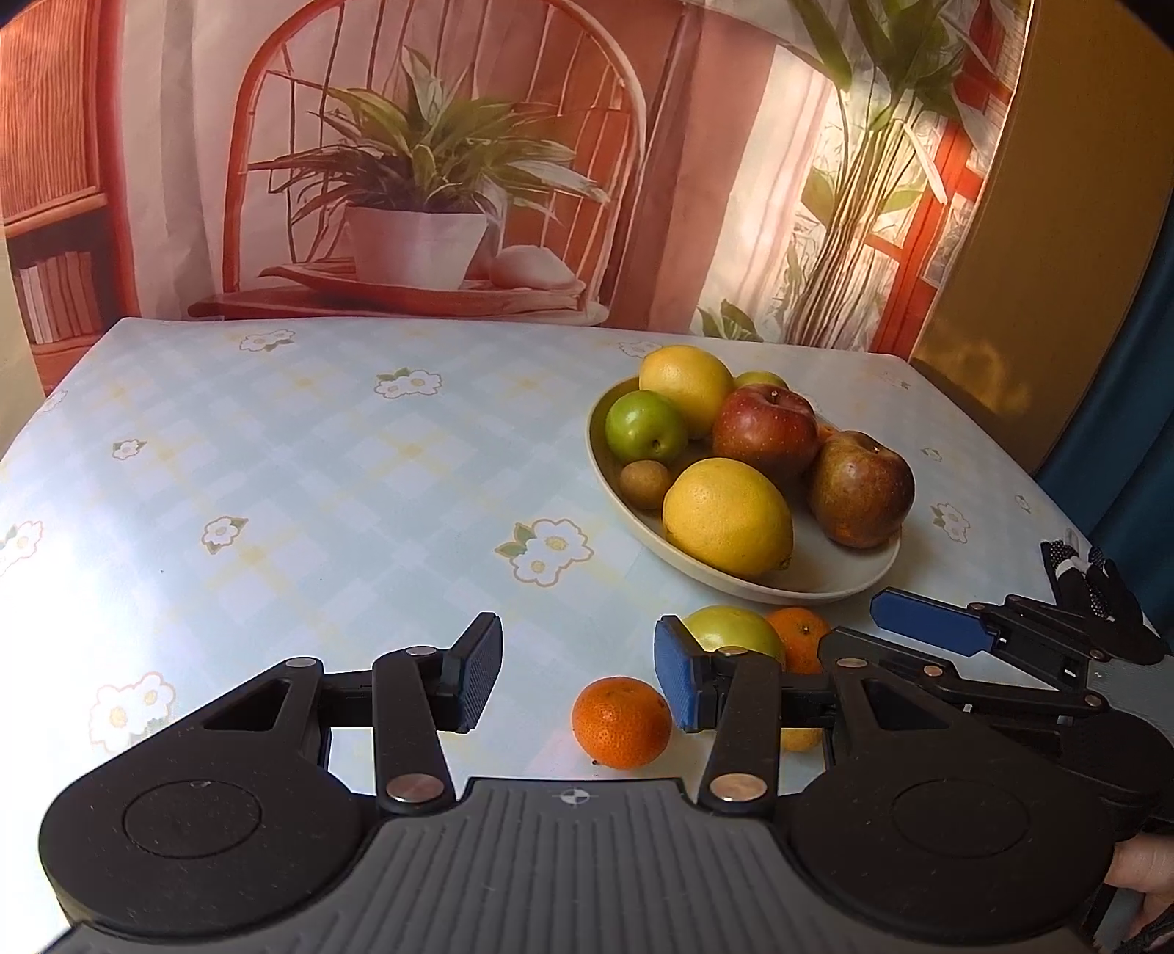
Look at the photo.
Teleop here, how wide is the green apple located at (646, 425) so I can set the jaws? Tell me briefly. 43 mm, roughly.
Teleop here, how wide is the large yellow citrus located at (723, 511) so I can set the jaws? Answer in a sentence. That'd be about 63 mm.
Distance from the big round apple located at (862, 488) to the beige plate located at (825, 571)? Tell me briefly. About 49 mm, straight-line.
